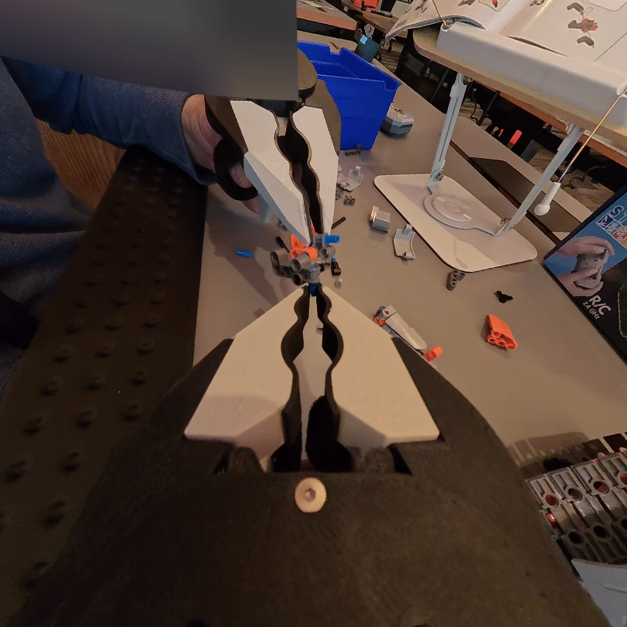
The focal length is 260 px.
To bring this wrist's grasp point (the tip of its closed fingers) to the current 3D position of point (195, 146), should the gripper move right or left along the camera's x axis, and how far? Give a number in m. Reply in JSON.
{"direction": "left", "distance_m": 0.121}

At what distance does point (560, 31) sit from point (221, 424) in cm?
39.4

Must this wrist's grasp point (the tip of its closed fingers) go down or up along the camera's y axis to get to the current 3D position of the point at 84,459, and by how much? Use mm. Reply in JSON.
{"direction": "down", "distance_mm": 92}

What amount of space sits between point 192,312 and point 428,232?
310 millimetres

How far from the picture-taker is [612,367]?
0.266 m

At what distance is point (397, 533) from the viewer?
0.045m

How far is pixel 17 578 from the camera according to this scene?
0.111 meters

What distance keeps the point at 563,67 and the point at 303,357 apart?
322 mm

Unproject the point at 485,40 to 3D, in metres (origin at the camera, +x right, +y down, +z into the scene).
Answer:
(0.165, -0.261, 0.252)

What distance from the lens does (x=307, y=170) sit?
0.168m

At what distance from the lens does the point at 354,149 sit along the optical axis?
1.547 ft

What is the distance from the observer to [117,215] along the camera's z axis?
0.251 m

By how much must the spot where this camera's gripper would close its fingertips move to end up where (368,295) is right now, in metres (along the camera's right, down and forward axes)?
(0.057, -0.004, 0.120)

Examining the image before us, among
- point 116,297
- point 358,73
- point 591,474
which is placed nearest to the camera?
point 591,474

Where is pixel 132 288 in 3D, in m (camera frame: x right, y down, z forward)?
(-0.142, -0.020, 0.206)

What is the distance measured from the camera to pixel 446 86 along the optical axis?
2.266 meters

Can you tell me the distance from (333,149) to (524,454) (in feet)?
0.861

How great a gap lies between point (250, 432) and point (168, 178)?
1.107ft

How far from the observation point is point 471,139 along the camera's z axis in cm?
63.8

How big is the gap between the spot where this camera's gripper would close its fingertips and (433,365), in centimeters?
14.7

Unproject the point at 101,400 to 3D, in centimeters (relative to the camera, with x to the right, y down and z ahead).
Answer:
(-12.6, 5.2, 15.6)

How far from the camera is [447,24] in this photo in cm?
27.7

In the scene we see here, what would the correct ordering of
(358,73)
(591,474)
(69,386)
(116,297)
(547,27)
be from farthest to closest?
(358,73)
(547,27)
(116,297)
(69,386)
(591,474)

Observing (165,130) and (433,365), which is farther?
(165,130)

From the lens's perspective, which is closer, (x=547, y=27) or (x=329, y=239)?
(x=329, y=239)

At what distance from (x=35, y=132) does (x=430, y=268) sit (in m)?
0.389
